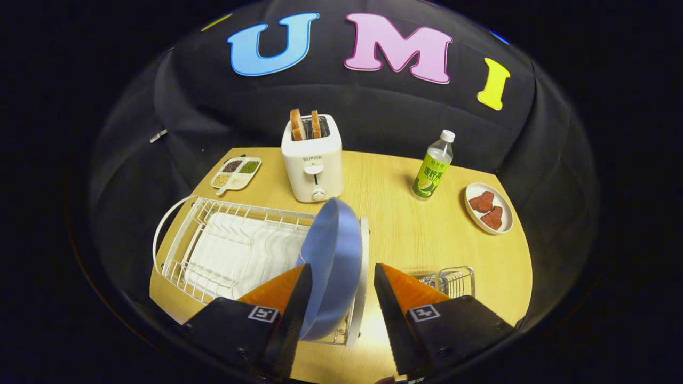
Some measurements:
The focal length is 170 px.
Find the depth of the pale wood-grain table @ (421, 234). Give it in mm.
=> Roughly 359 millimetres.
Find the depth of the spot at pixel (308, 132). Give it in mm.
=> Roughly 364 millimetres.
Find the depth of the spot at pixel (349, 184). Give it in mm.
=> Roughly 459 millimetres.
Find the depth of the spot at pixel (221, 153). Give it in mm.
=> Roughly 641 millimetres.
Find the depth of the spot at pixel (344, 148). Give it in mm.
=> Roughly 628 millimetres.
Find the depth of the spot at pixel (383, 231). Give it in mm.
=> Roughly 366 millimetres.
How far does the camera sit from the spot at pixel (469, 265) (mm)?
=> Roughly 298 millimetres.
